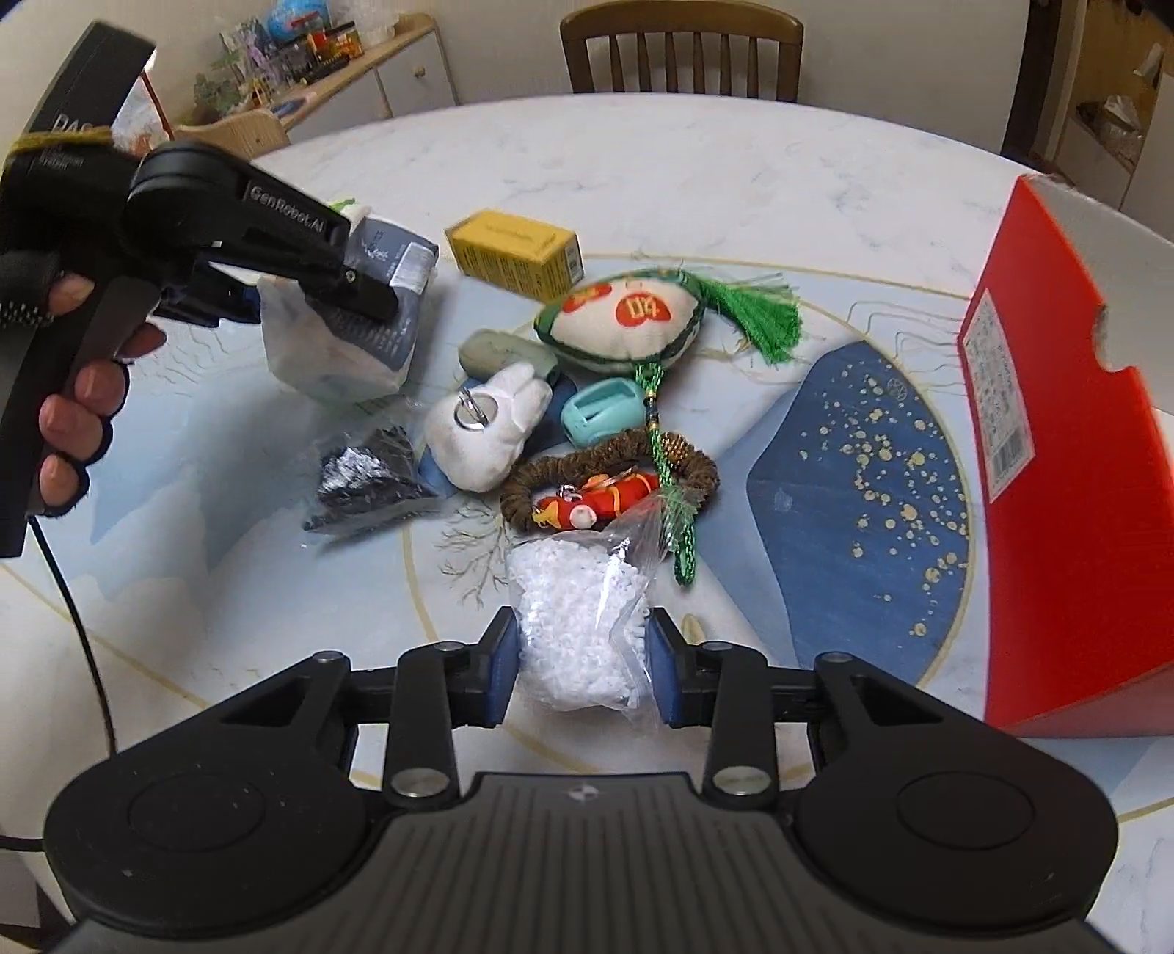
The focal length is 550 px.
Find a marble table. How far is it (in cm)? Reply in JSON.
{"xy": [660, 147], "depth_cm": 37.4}
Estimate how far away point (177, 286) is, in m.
0.149
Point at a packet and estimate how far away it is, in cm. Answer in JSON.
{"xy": [352, 323], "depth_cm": 21.4}
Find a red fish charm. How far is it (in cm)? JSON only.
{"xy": [599, 503], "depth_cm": 19.0}
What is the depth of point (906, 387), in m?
0.229
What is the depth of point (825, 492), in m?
0.208
